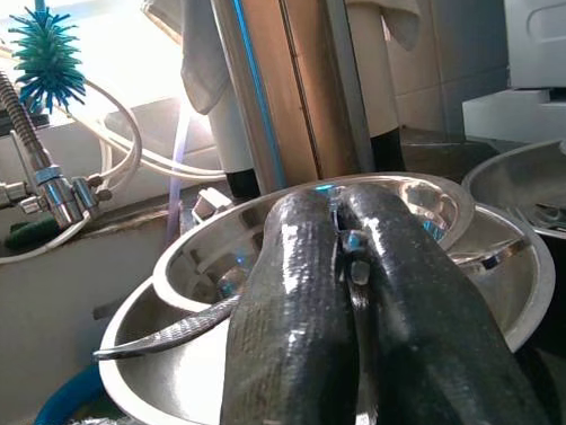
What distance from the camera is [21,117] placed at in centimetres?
36.9

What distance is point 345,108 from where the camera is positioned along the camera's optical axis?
0.343 m

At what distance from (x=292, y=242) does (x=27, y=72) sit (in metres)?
0.402

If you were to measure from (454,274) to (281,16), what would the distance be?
0.990ft

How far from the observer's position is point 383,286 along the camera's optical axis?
2.51 inches

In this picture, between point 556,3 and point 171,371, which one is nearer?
point 171,371

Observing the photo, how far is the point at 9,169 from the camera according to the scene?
521 mm

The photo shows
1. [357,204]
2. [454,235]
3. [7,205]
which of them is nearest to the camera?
[357,204]

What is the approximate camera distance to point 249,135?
0.359 meters

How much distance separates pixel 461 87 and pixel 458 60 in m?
0.035

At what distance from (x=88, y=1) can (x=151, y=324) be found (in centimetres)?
47.6

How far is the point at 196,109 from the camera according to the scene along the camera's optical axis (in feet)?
1.444

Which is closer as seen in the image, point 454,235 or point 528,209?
point 454,235

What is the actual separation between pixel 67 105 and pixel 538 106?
1.442 ft

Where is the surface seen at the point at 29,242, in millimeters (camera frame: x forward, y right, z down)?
(506, -285, 34)

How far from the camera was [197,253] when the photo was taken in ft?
0.790

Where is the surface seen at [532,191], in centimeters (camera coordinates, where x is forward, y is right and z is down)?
(26.4, 14.8, -1.3)

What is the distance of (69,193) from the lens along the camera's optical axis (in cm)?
37.5

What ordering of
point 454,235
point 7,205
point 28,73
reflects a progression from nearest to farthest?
1. point 454,235
2. point 28,73
3. point 7,205

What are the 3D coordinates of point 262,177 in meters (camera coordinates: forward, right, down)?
(0.365, -0.017, -0.029)

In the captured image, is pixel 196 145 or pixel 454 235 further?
pixel 196 145

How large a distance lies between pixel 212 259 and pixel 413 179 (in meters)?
0.115

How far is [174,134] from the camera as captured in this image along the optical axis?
0.553 m
